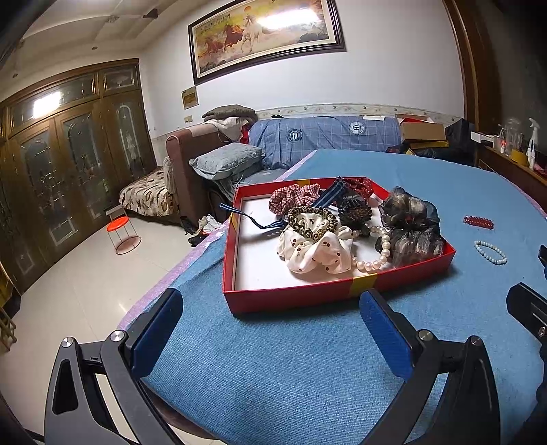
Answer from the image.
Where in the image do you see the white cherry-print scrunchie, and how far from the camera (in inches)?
column 314, row 250, 8.1 inches
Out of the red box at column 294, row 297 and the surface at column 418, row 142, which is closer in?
the red box at column 294, row 297
